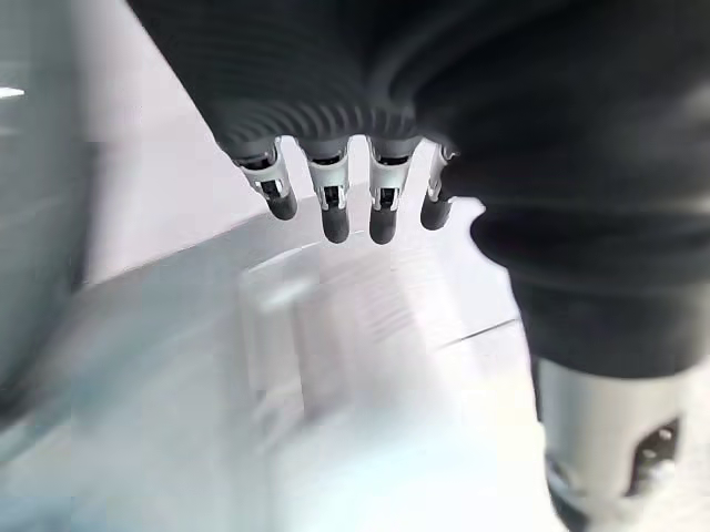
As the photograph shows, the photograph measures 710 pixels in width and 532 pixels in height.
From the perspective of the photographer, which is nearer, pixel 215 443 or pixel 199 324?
pixel 215 443

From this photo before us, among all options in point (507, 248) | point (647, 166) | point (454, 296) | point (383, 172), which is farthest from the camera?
point (454, 296)

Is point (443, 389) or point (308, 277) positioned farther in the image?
point (308, 277)

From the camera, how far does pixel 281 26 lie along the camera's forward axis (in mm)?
59

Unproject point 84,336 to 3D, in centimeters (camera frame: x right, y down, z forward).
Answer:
(-23.0, 4.0, 28.9)

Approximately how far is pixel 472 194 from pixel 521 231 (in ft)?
0.048

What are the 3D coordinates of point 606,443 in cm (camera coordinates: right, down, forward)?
(4.5, 2.9, 6.4)

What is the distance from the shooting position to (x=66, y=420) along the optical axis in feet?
0.891

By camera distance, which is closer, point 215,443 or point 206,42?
point 206,42

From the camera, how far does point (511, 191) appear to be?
0.061 meters

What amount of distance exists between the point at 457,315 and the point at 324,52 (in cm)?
22.3

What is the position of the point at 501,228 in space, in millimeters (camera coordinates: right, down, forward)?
(28, -12, 68)

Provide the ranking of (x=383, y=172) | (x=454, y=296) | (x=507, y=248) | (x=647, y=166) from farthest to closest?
(x=454, y=296), (x=383, y=172), (x=507, y=248), (x=647, y=166)

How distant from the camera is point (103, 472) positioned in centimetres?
25.7

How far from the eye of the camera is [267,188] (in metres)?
0.145

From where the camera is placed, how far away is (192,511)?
23.1cm

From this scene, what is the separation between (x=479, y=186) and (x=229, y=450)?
0.247 metres

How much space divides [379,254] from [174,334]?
180 millimetres

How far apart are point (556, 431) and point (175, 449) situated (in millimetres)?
262

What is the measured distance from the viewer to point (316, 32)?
2.30 inches

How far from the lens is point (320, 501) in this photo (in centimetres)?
21.7

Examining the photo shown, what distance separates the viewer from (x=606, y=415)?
2.46 inches

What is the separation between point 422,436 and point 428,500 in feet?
0.117
